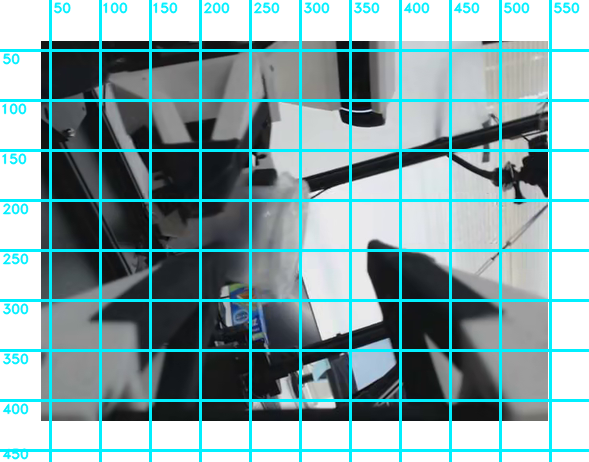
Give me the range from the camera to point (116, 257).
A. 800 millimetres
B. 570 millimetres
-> B
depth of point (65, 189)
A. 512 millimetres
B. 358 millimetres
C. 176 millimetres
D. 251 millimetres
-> A
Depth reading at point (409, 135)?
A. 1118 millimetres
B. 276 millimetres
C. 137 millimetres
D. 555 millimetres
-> A
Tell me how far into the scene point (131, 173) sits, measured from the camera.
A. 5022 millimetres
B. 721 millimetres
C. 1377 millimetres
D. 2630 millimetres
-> B
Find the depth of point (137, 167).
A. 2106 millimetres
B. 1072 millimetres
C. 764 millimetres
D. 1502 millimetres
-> C
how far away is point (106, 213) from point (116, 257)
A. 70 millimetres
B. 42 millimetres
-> A
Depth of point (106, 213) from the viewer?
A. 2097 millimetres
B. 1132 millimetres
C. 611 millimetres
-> C
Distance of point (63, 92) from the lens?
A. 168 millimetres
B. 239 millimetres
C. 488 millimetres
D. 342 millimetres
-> C
